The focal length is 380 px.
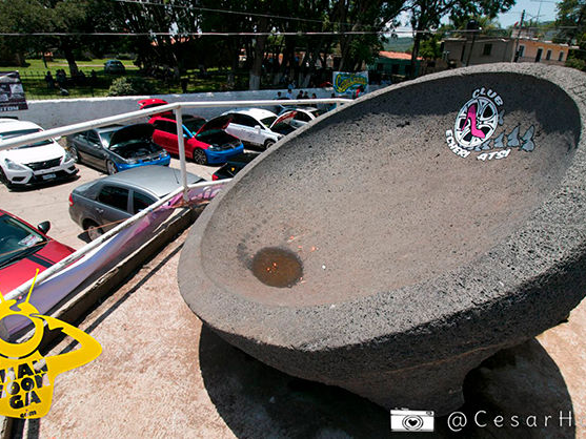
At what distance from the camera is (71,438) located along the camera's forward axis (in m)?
2.44

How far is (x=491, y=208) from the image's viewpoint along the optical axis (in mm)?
2943

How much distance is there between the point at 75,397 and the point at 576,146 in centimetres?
379

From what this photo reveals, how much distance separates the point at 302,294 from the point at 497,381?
5.47 ft

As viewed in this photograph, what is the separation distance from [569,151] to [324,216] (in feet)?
7.32

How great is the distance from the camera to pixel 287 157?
4.33m

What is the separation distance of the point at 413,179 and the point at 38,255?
519cm

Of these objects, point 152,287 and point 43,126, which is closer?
point 152,287

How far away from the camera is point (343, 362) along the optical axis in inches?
75.8

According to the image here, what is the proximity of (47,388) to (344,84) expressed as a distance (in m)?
20.9

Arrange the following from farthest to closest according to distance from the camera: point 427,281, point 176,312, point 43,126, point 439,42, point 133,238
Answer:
1. point 439,42
2. point 43,126
3. point 133,238
4. point 176,312
5. point 427,281

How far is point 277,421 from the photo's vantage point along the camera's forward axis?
8.26 feet

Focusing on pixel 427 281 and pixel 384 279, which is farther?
pixel 384 279

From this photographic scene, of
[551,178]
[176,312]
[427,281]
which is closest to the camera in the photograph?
[427,281]

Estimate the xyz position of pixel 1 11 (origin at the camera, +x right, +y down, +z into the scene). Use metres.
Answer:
(-21.55, -15.51, 29.48)

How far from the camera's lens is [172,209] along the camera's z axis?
4.90 m

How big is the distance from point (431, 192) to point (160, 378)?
9.52 feet

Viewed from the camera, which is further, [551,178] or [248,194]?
[248,194]

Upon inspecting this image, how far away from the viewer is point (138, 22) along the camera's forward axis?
31.0 meters

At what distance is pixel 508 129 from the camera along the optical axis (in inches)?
139

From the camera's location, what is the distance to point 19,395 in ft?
8.33

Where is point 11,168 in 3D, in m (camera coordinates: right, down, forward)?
(-8.29, -1.51, 11.70)

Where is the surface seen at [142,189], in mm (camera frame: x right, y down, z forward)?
(-2708, -543, 7011)
